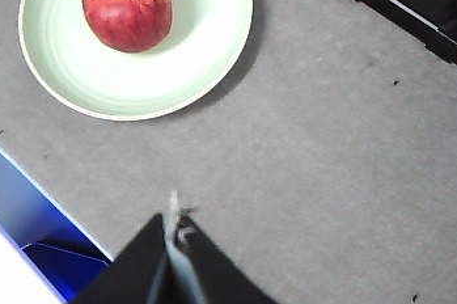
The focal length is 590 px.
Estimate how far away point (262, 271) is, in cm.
44.0
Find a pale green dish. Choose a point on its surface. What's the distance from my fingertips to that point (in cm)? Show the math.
Where the fingertips would meet: at (172, 228), depth ≈ 13.4 cm
Pale green dish: at (102, 83), depth ≈ 49.8 cm
Ahead = object depth - fingertip depth = 49.8 - 13.4 = 36.4 cm
Right of the fingertips ≈ -5.9 cm
Down from the fingertips ≈ -5.3 cm
Distance = √(ahead² + right² + down²) = √(36.4² + (-5.9)² + (-5.3)²) = 37.3 cm
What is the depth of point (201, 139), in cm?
48.0
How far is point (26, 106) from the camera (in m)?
0.506
